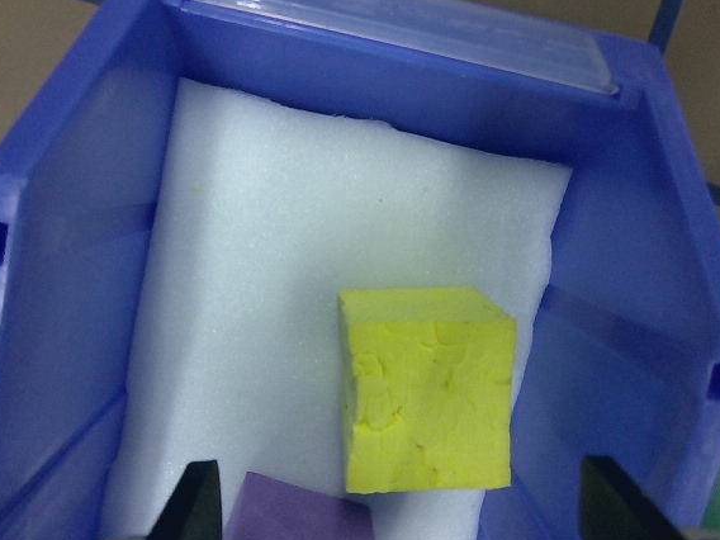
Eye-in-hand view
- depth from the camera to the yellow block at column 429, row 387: 19.8 cm
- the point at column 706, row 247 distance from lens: 17.1 cm
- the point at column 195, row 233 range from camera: 24.2 cm
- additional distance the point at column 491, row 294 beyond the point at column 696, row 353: 9.3 cm
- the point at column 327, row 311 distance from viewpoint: 25.2 cm
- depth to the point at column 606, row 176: 22.6 cm
